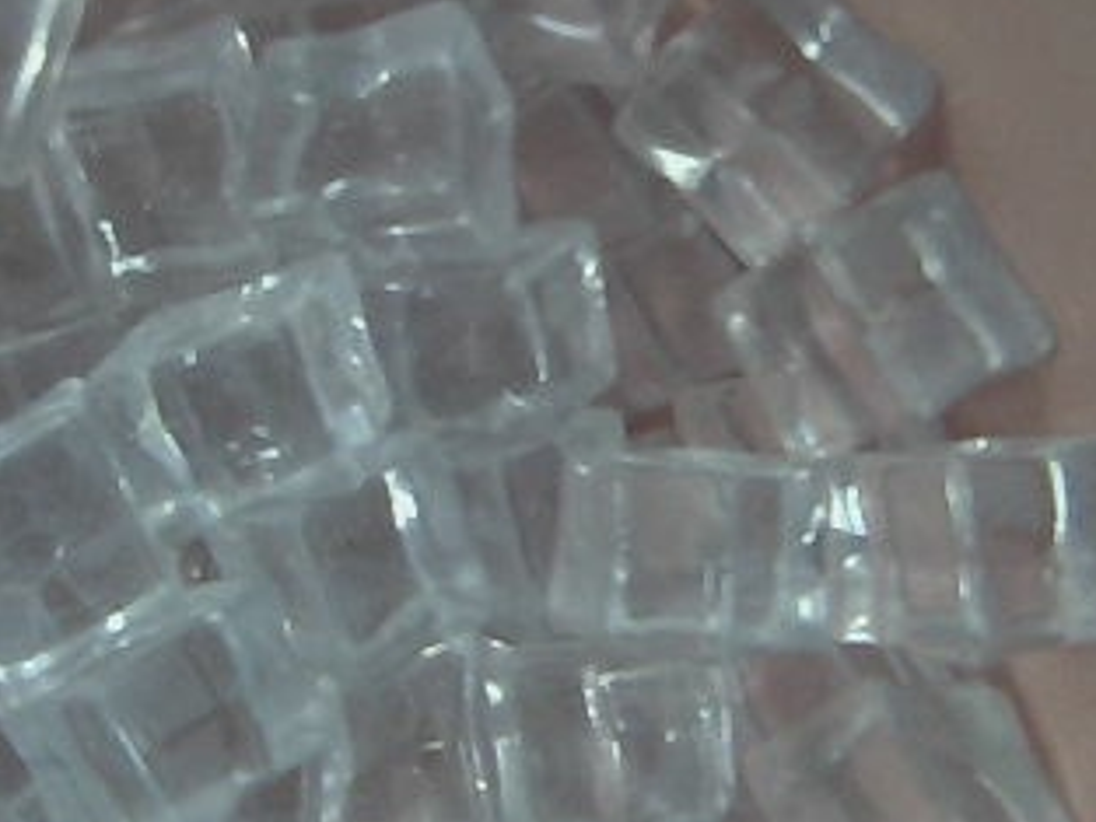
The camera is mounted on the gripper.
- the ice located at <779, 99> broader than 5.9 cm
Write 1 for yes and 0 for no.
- 0
